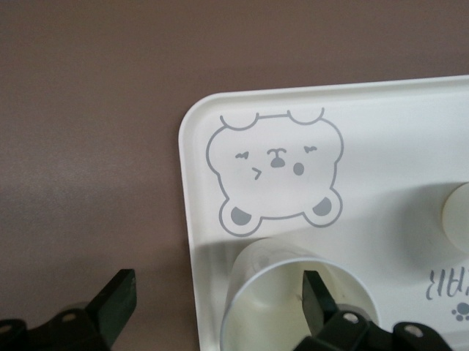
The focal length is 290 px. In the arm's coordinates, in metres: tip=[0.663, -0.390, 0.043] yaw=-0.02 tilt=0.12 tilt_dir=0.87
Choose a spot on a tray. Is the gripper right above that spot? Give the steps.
Tray: at (346, 171)
Going straight down, the gripper lands at: (218, 263)
Gap right in the image: about 0.099 m
Gap up in the image: about 0.066 m
Image right, in the arm's axes = (cos(yaw), sin(yaw)) = (cos(-0.02), sin(-0.02)) = (1.000, -0.020)
Image up, in the arm's axes = (-sin(yaw), cos(yaw)) = (0.020, 1.000)
Move = gap right * image right + gap up * image up = 0.099 * (1.000, -0.020) + 0.066 * (0.020, 1.000) = (0.100, 0.064) m
Goal = tip + move = (0.663, -0.390) + (0.100, 0.064) = (0.763, -0.326) m
Length of the move = sqrt(0.100^2 + 0.064^2) = 0.119 m
Lined up (within 0.02 m)? 0.119 >= 0.02, so no
